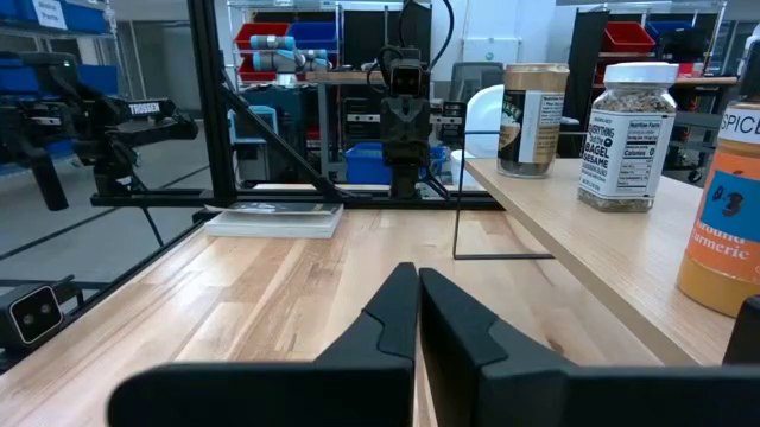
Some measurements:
Locate the white lid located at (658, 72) in 3D relative to the camera. Output x, y, z in meters, where the axes are x right, y down, z forward.

(0.187, -0.098, 0.258)

